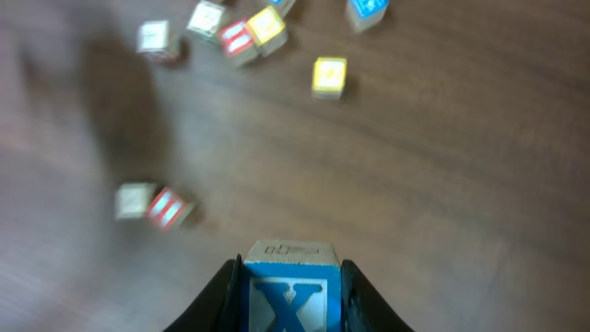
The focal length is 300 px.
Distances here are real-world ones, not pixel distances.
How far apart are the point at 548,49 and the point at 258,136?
0.307 m

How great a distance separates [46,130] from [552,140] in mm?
535

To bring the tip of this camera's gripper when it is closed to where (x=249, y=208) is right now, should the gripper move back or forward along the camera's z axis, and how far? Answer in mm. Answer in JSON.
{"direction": "forward", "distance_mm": 215}

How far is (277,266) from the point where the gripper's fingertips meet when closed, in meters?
0.015

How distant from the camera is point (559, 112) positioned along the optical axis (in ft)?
0.968

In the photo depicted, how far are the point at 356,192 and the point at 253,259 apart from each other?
233 mm

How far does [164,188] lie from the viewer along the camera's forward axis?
0.317 meters

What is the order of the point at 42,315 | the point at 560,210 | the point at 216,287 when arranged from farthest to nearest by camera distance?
the point at 42,315, the point at 560,210, the point at 216,287

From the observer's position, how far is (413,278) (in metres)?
0.295

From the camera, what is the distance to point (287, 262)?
0.083 meters

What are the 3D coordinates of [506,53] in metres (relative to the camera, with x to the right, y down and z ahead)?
(0.219, -0.113, 0.302)

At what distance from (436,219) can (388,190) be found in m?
0.055

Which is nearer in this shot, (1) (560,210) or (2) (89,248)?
(1) (560,210)

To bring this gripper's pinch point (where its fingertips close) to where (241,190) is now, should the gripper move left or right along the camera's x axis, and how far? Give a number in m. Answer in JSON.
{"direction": "left", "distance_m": 0.053}

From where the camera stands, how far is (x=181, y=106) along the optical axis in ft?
1.057

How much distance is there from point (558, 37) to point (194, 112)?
38.1cm

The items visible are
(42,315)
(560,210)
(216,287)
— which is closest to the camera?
(216,287)

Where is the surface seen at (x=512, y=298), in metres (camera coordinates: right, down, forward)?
(0.213, 0.129, 0.287)

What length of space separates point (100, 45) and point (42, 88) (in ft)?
0.269

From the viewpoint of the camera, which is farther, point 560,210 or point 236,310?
point 560,210

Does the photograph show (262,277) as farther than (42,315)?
No

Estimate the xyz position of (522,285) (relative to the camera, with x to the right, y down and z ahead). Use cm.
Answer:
(22.3, 11.7, 28.7)

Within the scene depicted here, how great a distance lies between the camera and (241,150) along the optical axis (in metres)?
0.314

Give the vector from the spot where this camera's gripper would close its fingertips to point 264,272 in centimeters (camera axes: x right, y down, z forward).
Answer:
(-0.8, -0.5, -1.3)

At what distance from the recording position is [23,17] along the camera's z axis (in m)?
0.342

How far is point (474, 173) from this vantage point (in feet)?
0.974

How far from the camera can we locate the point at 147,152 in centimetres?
32.1
